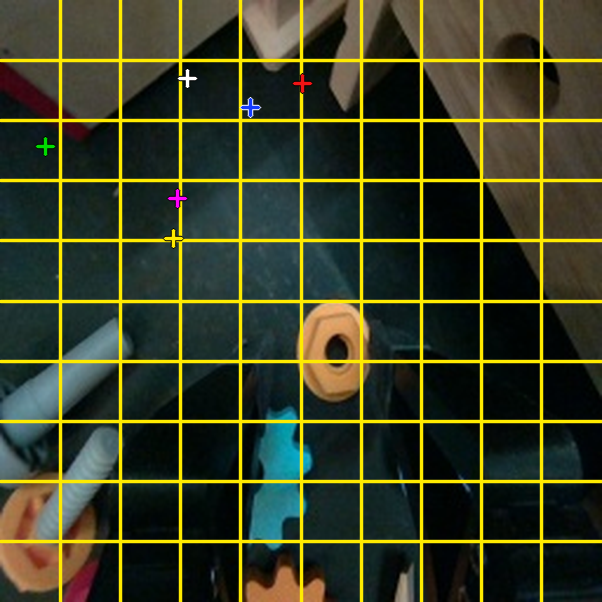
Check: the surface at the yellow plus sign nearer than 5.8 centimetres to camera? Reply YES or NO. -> NO
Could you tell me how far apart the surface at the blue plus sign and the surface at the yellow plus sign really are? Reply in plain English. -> As the crow flies, the surface at the blue plus sign to the surface at the yellow plus sign is 4.5 centimetres.
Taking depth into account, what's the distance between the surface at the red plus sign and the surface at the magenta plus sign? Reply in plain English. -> The direct distance between the surface at the red plus sign and the surface at the magenta plus sign works out to 5.5 centimetres.
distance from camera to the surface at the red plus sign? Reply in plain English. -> From the lens, the surface at the red plus sign is about 13.5 centimetres away.
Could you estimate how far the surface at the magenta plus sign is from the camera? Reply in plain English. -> The surface at the magenta plus sign lies at roughly 13.0 centimetres from the camera.
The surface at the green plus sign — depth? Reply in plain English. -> From the lens, the surface at the green plus sign is about 12.8 centimetres away.
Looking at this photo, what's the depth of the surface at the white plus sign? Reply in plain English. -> The surface at the white plus sign lies at roughly 13.2 centimetres from the camera.
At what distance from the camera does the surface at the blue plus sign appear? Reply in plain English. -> The camera sees the surface at the blue plus sign at a depth of 13.3 centimetres.
